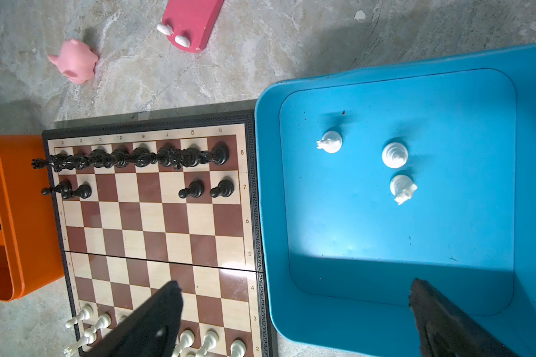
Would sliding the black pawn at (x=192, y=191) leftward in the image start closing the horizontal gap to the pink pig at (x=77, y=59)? Yes.
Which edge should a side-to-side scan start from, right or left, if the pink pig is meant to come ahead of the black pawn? Left.
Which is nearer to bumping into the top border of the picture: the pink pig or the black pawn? The pink pig.
